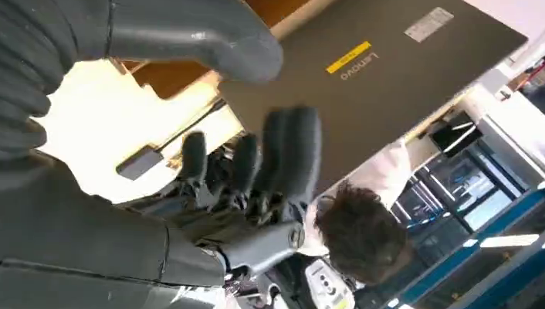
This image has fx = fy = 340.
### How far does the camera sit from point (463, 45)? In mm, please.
446 mm

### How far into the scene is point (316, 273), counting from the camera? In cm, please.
200.2 cm

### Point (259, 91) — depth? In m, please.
0.506 m

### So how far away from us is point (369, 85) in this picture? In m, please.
0.461 m

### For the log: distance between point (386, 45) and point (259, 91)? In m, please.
0.196 m

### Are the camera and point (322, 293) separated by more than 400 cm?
no

